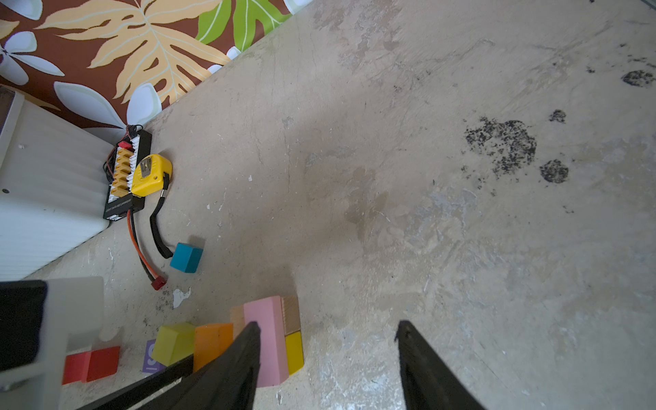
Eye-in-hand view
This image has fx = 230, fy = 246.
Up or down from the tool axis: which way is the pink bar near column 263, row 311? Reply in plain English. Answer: In gripper coordinates, pointing straight at the pink bar near column 263, row 311 requires the gripper to move down.
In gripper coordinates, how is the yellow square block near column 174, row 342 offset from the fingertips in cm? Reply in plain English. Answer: 15.4 centimetres to the left, 13.7 centimetres down and 9.1 centimetres forward to get there.
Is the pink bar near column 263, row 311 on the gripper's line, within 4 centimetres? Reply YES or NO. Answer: NO
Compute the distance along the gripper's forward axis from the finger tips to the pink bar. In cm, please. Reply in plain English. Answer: 7.5 centimetres ahead.
